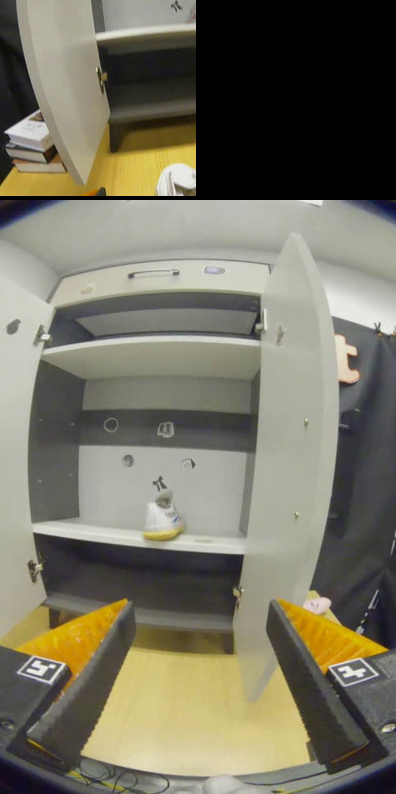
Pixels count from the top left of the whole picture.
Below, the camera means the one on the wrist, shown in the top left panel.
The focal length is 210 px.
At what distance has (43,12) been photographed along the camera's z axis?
215 mm

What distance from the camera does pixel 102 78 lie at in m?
0.44

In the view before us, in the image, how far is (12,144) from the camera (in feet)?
1.84

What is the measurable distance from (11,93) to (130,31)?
72.4 centimetres

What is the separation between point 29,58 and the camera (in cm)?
20.3

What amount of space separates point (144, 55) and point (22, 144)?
49.3 cm

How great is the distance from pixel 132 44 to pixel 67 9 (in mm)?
369

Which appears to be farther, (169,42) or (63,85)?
(169,42)

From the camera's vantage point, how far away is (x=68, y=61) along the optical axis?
0.28 m

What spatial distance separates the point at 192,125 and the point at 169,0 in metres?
0.48

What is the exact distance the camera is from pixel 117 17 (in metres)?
0.65

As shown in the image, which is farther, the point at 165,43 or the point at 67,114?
the point at 165,43

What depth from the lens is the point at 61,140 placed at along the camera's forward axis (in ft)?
0.80

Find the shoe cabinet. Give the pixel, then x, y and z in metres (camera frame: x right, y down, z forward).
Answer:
(170, 32), at (0.146, -0.161, 0.390)

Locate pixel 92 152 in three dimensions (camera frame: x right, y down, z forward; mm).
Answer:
(-13, 102, 332)

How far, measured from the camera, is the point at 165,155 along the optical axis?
0.45 m

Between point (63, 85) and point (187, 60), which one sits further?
point (187, 60)

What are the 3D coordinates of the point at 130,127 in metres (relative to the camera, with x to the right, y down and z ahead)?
(0.097, 0.103, 0.613)
